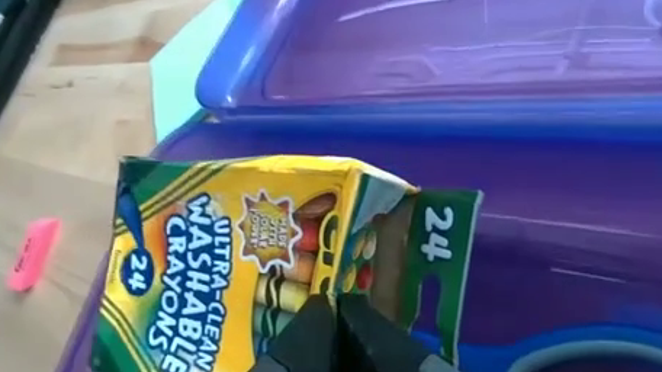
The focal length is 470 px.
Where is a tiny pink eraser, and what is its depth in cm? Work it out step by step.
Pixel: (42, 227)
Opposite edges: (19, 291), (47, 218)
Apparent size = sqrt((47 - 19)^2 + (291 - 218)^2) = 78 px
Actual size ≈ 4.9 cm
Distance = focal length * actual size / apparent size = 470 * 4.9 / 78 = 29.5 cm
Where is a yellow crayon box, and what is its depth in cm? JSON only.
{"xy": [248, 233], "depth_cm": 11.7}
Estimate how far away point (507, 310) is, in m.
0.134
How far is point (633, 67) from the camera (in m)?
0.137
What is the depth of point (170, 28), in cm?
30.6
